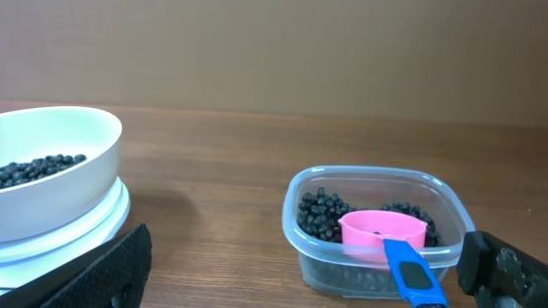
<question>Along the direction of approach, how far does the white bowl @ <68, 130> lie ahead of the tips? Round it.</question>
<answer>26 cm</answer>
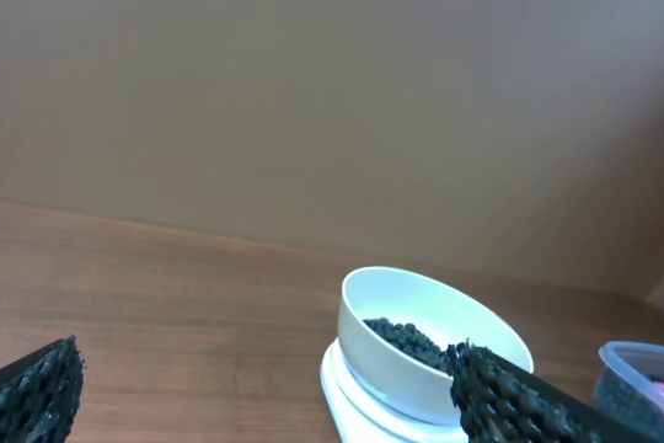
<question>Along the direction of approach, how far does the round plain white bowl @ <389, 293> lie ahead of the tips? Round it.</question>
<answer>28 cm</answer>
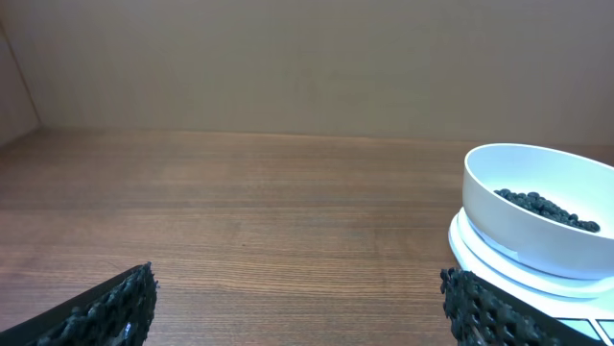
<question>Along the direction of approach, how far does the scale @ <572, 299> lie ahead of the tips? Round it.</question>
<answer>12 cm</answer>
